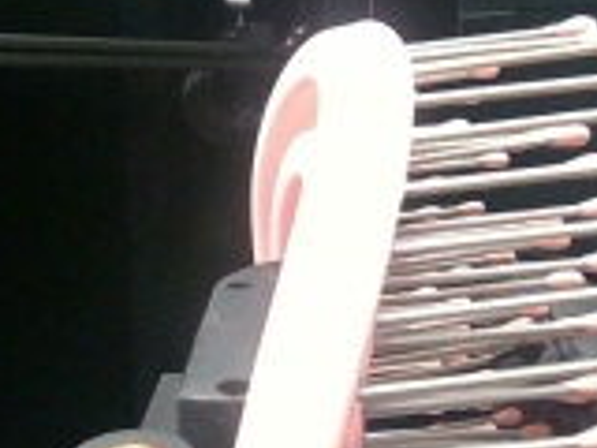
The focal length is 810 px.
**I wonder if the point at <236, 125> is further away from the camera than the point at <20, 136>. Write 1 for yes and 0 for no.**
1

**What's the z-distance of the point at <132, 423> from the camera? [cm] A rough figure will do. Spell it out.**
one hundred thirty-one centimetres

**From the camera, how far is the point at <162, 233>? [cm] A rough figure will do. Spell it out.**
one hundred thirty centimetres

**What is the depth value of the point at <184, 293>? [cm] A rough figure will do. Spell it out.**
one hundred thirty-four centimetres

